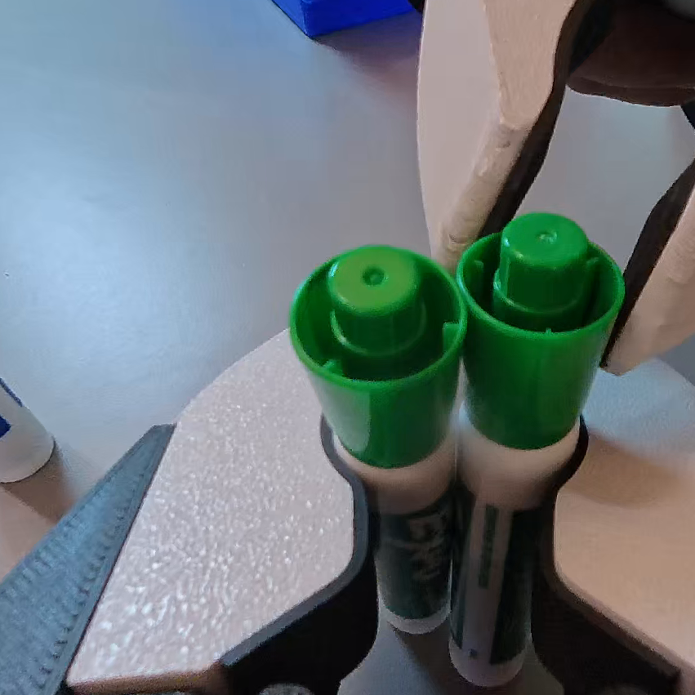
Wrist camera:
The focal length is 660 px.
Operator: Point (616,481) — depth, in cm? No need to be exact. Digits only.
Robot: 8
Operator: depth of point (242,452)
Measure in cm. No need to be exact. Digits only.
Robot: 9
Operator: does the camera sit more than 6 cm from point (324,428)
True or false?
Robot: true
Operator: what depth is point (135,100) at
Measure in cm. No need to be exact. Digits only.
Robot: 32
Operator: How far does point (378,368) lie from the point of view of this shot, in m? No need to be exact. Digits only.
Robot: 0.07
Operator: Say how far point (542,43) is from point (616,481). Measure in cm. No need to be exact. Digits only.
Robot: 5
